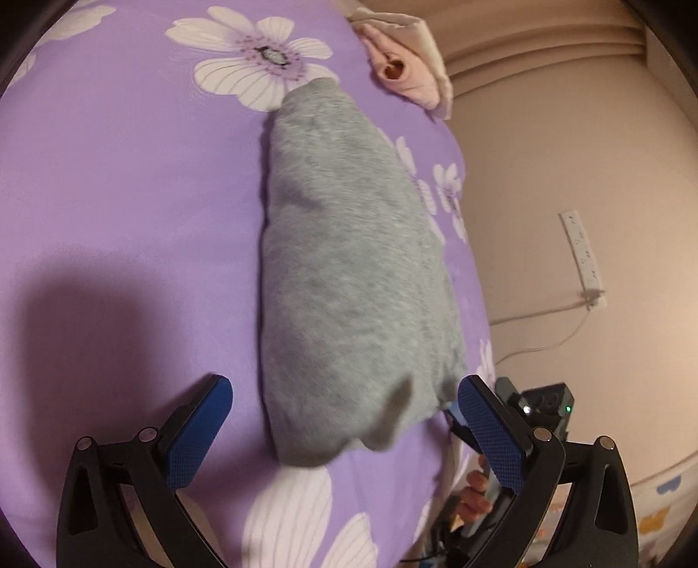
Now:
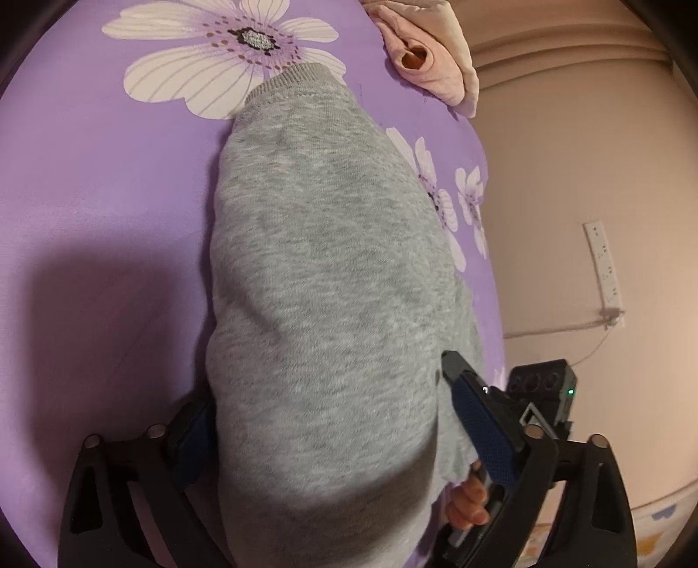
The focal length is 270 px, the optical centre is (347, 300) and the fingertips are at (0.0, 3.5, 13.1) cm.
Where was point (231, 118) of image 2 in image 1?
[270, 111]
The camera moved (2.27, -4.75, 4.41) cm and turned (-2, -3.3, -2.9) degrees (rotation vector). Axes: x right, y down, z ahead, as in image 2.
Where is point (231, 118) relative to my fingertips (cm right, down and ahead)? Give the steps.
In image 1: (270, 111)
Lens distortion: too large to triangulate
Depth by eye ≈ 11.6 cm
Right of the camera ≈ -6.5 cm
Down from the camera ≈ -10.2 cm
From the fingertips = (right, down, depth) - fingertips = (-6.5, -10.2, 11.6) - (0.0, 3.5, 13.1) = (-6.5, -13.7, -1.5) cm
Between the fingers? no
